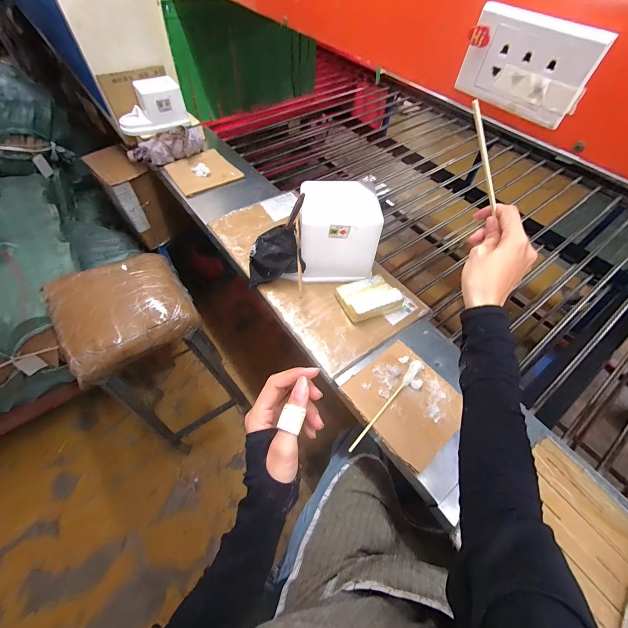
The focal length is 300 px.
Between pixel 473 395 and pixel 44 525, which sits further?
pixel 44 525

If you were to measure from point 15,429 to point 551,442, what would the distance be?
1605 millimetres

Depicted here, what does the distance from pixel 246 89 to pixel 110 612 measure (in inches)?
69.50

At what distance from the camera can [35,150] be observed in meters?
1.092

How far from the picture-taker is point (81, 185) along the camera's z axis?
1351mm

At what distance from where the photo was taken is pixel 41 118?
3.476 feet

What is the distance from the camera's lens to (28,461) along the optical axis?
1093 millimetres

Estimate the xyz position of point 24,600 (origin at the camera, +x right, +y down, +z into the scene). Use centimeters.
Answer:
(-88.5, 87.8, 91.2)

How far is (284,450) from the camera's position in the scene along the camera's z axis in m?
0.263

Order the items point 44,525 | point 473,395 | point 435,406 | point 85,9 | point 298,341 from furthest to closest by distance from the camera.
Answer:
1. point 44,525
2. point 85,9
3. point 298,341
4. point 435,406
5. point 473,395

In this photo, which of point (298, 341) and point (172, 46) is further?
point (172, 46)

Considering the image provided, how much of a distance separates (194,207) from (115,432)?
36.58 inches

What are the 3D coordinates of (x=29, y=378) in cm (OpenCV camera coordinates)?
(-89.5, 20.2, 93.8)

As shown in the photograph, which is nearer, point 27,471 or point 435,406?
point 435,406

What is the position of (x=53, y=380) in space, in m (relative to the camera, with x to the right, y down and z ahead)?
(-0.888, 0.228, 1.015)

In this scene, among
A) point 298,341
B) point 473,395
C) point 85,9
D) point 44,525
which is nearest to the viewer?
point 473,395

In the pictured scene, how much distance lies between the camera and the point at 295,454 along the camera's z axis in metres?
0.269

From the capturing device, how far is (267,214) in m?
0.774

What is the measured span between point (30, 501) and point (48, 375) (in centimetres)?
48.9

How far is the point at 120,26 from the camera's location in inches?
31.32

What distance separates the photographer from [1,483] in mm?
1056

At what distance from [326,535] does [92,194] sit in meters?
1.672

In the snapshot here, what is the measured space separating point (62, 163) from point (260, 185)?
952 mm
